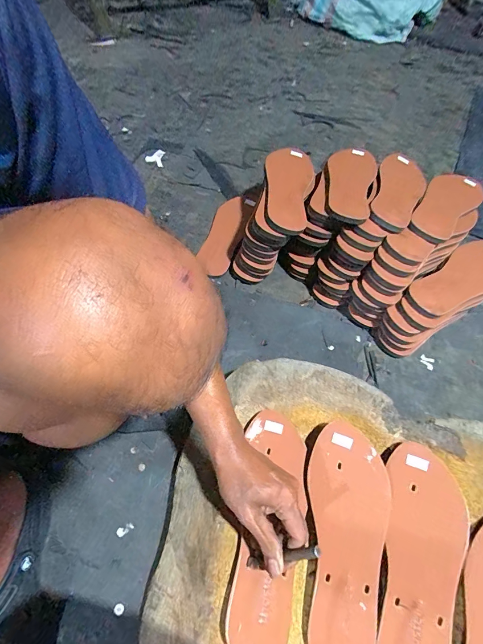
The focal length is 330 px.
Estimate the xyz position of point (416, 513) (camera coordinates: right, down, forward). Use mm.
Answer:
(215, 235, 401)

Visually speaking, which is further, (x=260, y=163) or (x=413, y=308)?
(x=260, y=163)

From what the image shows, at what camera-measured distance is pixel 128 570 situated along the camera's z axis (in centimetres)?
43.8

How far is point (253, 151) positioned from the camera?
2.711ft

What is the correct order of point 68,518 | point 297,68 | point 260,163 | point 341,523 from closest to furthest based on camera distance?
1. point 341,523
2. point 68,518
3. point 260,163
4. point 297,68

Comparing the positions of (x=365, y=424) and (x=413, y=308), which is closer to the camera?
(x=365, y=424)

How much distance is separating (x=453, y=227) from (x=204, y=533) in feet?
2.351

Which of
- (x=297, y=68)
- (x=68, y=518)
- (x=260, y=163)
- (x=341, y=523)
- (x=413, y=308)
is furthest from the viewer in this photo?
(x=297, y=68)

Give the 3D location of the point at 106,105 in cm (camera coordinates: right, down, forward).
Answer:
(-38.1, -61.1, 92.6)

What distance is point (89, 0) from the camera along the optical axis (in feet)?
2.901

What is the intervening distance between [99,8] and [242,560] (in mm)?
1304

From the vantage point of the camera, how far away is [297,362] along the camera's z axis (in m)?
0.493

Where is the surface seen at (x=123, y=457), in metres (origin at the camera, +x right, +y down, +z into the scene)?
(-0.180, 0.208, 0.501)

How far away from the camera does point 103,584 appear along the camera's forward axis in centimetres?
42.9

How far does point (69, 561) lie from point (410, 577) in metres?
0.431

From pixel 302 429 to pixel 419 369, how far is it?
28.0 centimetres

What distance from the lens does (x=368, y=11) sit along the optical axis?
999mm

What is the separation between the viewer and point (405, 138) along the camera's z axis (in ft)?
2.944

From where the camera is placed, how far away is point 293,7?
1056 millimetres

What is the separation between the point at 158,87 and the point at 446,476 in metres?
1.107

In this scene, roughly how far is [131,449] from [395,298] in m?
0.494

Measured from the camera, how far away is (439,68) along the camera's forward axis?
102.0 centimetres

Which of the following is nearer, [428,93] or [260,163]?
[260,163]
